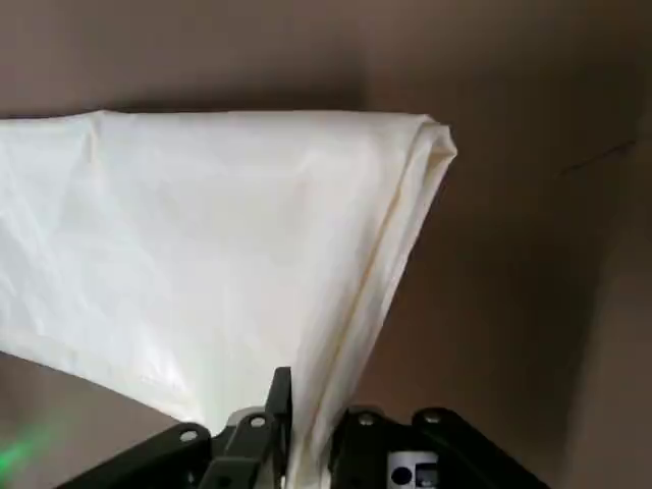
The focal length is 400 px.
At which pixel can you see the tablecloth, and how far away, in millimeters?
(205, 234), 229 millimeters

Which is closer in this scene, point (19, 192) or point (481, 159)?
point (481, 159)

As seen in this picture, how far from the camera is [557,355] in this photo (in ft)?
0.621

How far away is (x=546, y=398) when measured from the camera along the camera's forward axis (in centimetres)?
19.9

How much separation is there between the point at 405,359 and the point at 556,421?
81mm

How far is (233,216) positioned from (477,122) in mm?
128

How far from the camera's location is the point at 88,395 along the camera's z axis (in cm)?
40.0

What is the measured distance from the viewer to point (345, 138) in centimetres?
15.2

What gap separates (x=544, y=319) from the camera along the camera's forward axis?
0.611ft

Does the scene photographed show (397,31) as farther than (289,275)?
No

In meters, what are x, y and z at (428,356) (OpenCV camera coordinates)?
(0.056, 0.061, 0.217)

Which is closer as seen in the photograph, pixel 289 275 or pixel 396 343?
pixel 289 275

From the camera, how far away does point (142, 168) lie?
23.5 cm

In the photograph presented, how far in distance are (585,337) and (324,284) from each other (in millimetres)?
139

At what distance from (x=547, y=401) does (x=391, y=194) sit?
0.155 meters

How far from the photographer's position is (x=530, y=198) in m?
0.171

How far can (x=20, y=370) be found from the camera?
0.456m

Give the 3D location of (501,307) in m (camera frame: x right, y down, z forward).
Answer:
(0.085, 0.030, 0.192)
